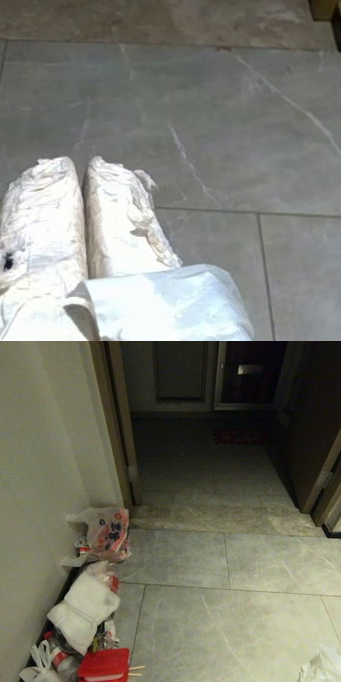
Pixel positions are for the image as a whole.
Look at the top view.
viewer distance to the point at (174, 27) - 123.9 centimetres
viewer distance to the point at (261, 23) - 127.0 centimetres
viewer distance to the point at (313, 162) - 106.4 centimetres
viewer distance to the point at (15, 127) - 103.7 centimetres
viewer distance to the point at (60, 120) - 105.8 centimetres
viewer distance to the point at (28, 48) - 116.7 centimetres
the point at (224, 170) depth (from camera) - 103.3 centimetres
